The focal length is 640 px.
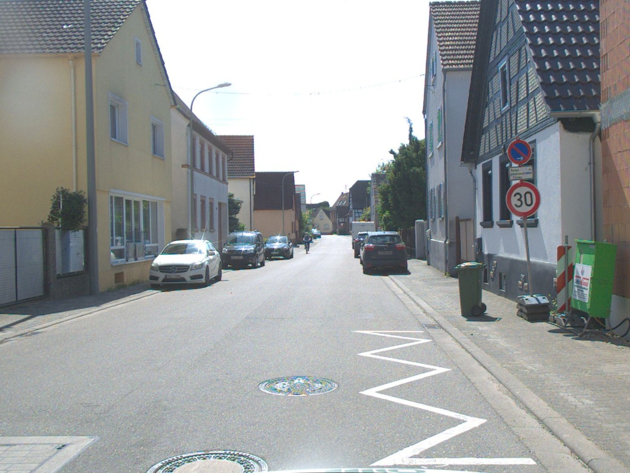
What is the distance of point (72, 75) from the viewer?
18648 millimetres

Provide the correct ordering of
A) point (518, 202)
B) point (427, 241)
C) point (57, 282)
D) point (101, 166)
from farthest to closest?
point (427, 241), point (101, 166), point (57, 282), point (518, 202)

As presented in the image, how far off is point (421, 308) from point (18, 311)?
863 cm

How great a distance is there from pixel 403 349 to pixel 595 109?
508cm

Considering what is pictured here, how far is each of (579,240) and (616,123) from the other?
185cm

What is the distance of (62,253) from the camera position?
55.8 feet

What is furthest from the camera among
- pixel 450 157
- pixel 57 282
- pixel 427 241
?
pixel 427 241

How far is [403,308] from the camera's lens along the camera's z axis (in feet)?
43.4

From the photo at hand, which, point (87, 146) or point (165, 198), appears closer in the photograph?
point (87, 146)

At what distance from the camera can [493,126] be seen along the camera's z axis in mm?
14945

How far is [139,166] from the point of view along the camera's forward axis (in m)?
22.4

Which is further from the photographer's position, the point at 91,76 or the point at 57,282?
the point at 91,76

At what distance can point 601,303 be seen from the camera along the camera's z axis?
878 centimetres

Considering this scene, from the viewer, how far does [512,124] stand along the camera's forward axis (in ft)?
44.0

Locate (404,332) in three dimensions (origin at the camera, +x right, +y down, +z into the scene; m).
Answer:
(1.41, 1.44, 9.96)

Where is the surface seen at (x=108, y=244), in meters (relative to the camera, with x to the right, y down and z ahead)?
(-6.24, 0.24, 19.56)

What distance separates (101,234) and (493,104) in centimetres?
1168

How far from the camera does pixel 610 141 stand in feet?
31.0

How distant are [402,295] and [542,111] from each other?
6.31 metres

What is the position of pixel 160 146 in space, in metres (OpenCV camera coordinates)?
(-6.03, -3.35, 25.19)

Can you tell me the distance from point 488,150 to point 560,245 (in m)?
6.36

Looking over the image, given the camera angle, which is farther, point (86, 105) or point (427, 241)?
point (427, 241)

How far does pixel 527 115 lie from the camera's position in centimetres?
1239
